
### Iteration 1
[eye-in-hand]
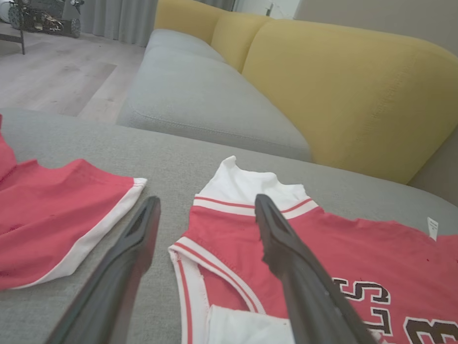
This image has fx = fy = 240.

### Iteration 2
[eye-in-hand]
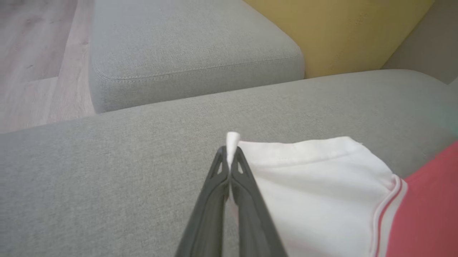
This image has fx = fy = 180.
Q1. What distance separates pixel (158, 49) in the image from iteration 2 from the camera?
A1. 36.6 cm

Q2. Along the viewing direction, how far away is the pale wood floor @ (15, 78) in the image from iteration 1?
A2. 125.7 cm

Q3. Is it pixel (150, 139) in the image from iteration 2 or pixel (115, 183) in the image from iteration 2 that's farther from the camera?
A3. pixel (150, 139) in the image from iteration 2

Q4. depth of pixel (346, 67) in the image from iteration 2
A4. 51.6 cm

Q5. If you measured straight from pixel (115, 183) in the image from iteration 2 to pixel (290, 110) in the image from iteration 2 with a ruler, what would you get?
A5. 23.7 cm

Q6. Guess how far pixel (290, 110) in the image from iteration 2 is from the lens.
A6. 25.9 cm

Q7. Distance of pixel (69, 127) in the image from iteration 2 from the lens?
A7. 21.1 cm

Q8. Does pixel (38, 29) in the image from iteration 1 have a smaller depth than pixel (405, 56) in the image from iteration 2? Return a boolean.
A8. false

